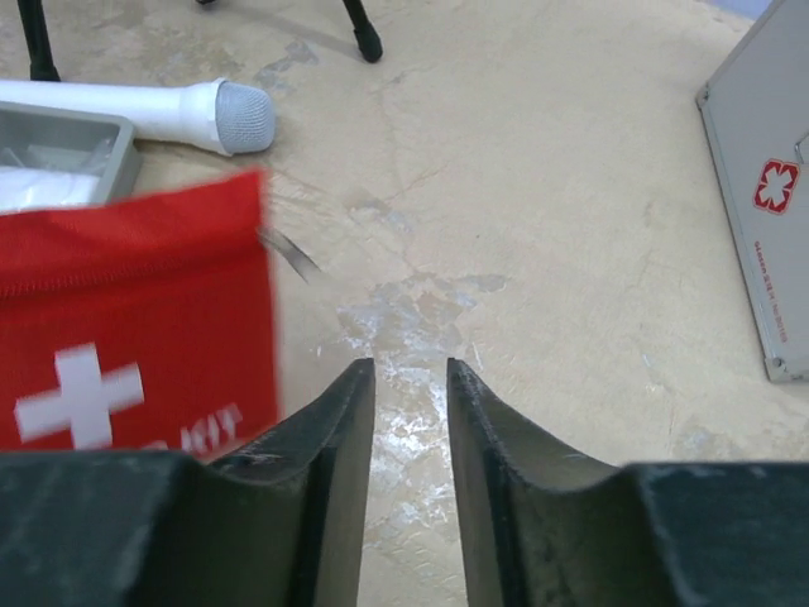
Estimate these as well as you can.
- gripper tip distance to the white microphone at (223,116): 254 mm
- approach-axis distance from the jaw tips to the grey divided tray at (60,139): 219 mm
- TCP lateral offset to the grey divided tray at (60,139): left 239 mm
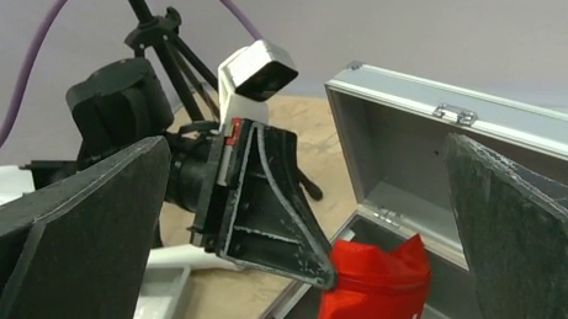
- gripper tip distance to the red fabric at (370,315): 220 mm
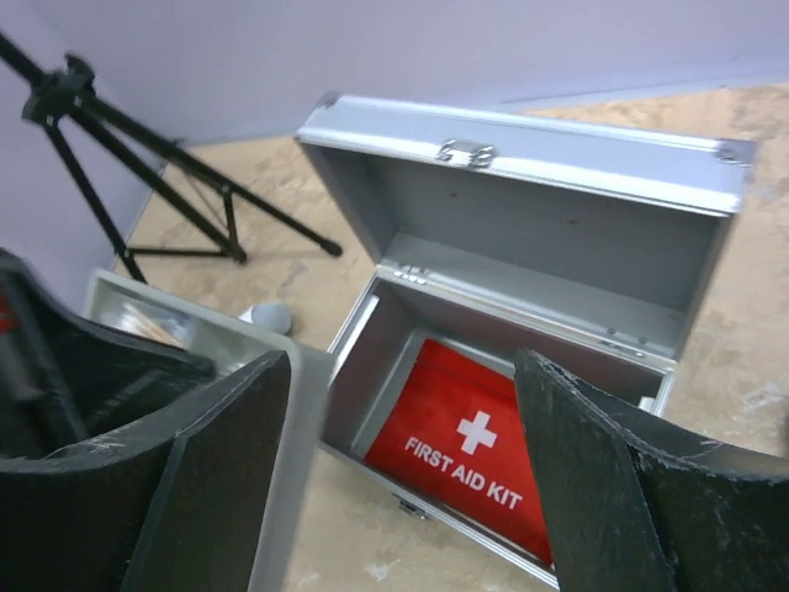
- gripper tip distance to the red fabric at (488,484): 293 mm
